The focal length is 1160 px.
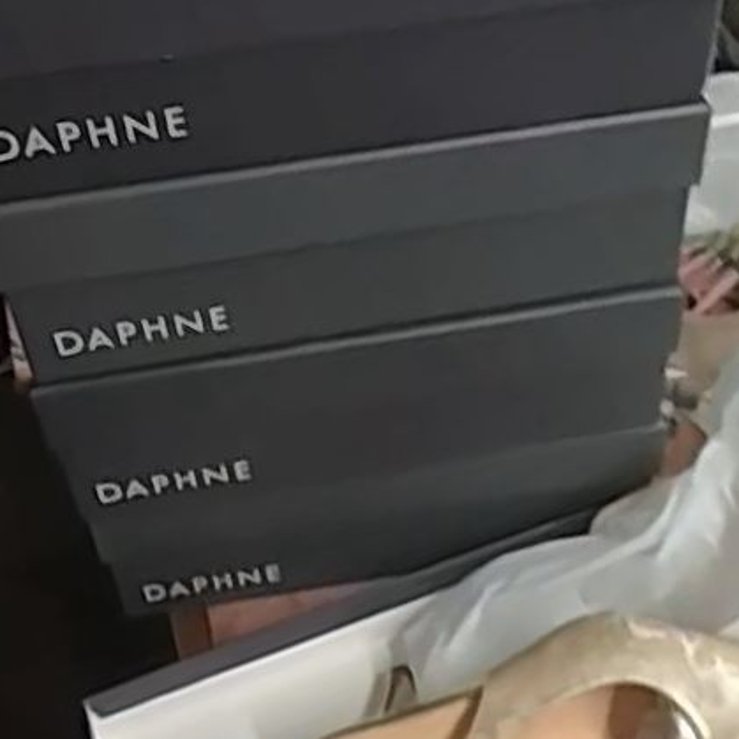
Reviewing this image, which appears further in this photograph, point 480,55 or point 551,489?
point 551,489

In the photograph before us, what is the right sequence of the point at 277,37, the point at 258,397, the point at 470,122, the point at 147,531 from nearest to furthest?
the point at 277,37 → the point at 470,122 → the point at 258,397 → the point at 147,531

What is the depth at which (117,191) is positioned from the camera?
0.452 metres

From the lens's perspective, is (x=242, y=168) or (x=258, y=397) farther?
(x=258, y=397)

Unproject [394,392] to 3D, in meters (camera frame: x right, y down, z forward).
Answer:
(0.012, 0.010, 0.551)

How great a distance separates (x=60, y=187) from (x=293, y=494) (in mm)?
213

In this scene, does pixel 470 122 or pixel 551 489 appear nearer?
pixel 470 122

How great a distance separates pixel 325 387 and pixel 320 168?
120 mm

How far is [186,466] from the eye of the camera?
56.1cm

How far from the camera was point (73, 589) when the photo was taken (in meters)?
1.480

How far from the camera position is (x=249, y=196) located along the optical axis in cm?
46.2

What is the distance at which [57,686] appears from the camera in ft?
4.541

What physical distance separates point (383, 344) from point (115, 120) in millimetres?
164

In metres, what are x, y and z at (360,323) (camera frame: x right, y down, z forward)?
(-0.004, -0.021, 0.520)

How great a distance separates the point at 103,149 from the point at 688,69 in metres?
0.233

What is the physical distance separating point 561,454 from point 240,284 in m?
0.205

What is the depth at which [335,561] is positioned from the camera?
64.1cm

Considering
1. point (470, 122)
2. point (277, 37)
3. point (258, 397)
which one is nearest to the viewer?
point (277, 37)

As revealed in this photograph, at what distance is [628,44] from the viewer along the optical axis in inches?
17.50

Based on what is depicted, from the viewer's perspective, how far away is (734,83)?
772 mm

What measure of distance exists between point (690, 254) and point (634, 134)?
334 mm

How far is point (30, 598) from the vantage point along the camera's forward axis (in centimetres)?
148.9

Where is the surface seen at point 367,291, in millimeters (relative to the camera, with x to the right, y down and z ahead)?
(-1, -35, 507)
